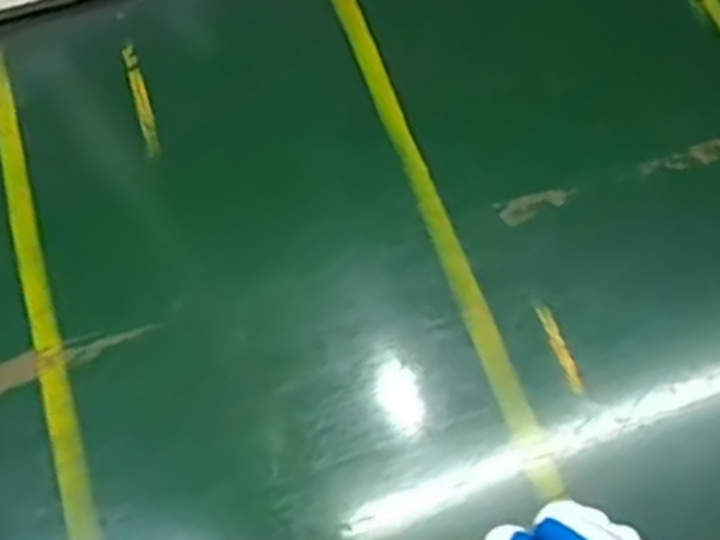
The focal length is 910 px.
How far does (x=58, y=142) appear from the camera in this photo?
1243 mm

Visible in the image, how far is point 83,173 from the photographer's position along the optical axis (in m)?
1.263

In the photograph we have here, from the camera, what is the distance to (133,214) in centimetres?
128.7

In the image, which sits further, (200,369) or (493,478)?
(200,369)

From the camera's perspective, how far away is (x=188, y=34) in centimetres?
115.4

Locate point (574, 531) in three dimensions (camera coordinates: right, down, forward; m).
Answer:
(0.147, 0.180, 0.600)

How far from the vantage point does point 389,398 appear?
75.3 cm

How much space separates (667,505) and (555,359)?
0.501 ft

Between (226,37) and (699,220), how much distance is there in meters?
0.623

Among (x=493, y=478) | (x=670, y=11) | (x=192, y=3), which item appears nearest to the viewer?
(x=493, y=478)

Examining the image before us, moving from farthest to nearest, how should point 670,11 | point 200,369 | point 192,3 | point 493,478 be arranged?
point 192,3 → point 670,11 → point 200,369 → point 493,478

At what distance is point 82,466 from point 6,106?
0.391m

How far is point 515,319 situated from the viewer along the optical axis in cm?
78.3

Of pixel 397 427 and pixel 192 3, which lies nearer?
pixel 397 427

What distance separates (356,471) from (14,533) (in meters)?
0.278

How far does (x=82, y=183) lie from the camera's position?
1.265 m

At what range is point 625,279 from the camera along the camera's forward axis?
81.4 cm

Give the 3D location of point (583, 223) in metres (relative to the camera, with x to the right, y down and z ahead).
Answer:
(0.204, -0.042, 0.810)

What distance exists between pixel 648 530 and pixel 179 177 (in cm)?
80.8

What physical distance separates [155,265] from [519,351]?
2.276ft

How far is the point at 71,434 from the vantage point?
0.778m

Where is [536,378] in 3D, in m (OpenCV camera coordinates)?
(0.151, 0.093, 0.754)
